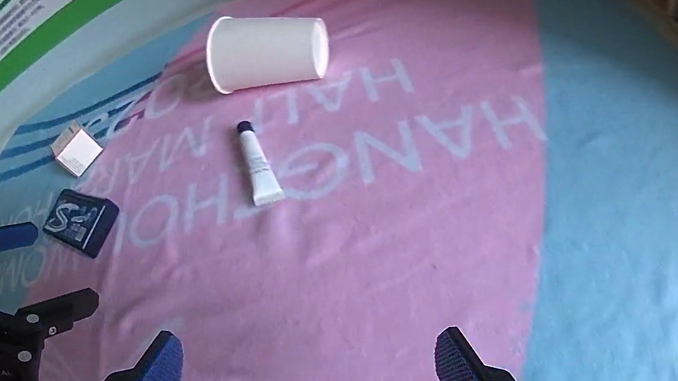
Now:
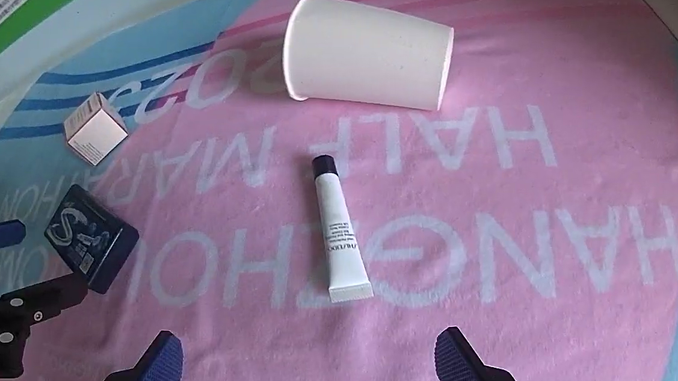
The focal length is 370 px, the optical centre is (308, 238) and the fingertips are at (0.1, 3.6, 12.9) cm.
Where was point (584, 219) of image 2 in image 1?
[440, 118]
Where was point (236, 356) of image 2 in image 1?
[195, 264]
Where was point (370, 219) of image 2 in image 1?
[279, 154]
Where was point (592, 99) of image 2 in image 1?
[446, 42]
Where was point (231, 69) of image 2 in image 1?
[176, 87]
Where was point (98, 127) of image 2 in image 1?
[80, 144]
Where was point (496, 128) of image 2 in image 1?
[366, 79]
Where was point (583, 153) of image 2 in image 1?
[436, 78]
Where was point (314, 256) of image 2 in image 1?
[244, 185]
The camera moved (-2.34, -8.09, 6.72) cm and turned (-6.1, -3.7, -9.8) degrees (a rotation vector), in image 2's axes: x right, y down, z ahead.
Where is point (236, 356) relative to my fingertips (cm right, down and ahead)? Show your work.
In image 1: (195, 264)
Lens distortion: small
Without the rotation = (195, 264) rotated by (6.1, 3.7, 9.8) degrees = (221, 207)
Shift in y = 207 − 356 = -149 px
Pixels from centre = 207 − 238 = -31 px
Depth = (focal length × move down − pixels from centre × move ahead) ÷ shift = (370 × (-8.09) − (-31) × 6.72) ÷ (-149) = (-2993.3 − (-208.32)) ÷ (-149) = -2784.98 ÷ (-149) = 18.7 cm
Right of the camera ≈ -3.8 cm
Down from the camera ≈ 6.3 cm
Offset = (right, down, depth) − fingertips = (-3.8, 6.3, 18.7) − (0.1, 3.6, 12.9) = (-3.9, 2.7, 5.8) cm
Between the fingers? no
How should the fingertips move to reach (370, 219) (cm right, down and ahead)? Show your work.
In image 1: (279, 154)
Lens distortion: small
Without the rotation = (279, 154) rotated by (6.1, 3.7, 9.8) degrees = (321, 110)
Shift in y = 110 − 219 = -109 px
Pixels from centre = 110 − 238 = -128 px
Depth = (focal length × move down − pixels from centre × move ahead) ÷ shift = (370 × (-8.09) − (-128) × 6.72) ÷ (-109) = (-2993.3 − (-860.16)) ÷ (-109) = -2133.14 ÷ (-109) = 19.6 cm
Right of the camera = (x − centre x) × depth ÷ focal length = (370 − 308) × 19.6 ÷ 370 = 3.3 cm
Down from the camera = (y − centre y) × depth ÷ focal length = (219 − 238) × 19.6 ÷ 370 = -1.0 cm
Offset = (right, down, depth) − fingertips = (3.3, -1.0, 19.6) − (0.1, 3.6, 12.9) = (3.2, -4.6, 6.7) cm
Between the fingers? no
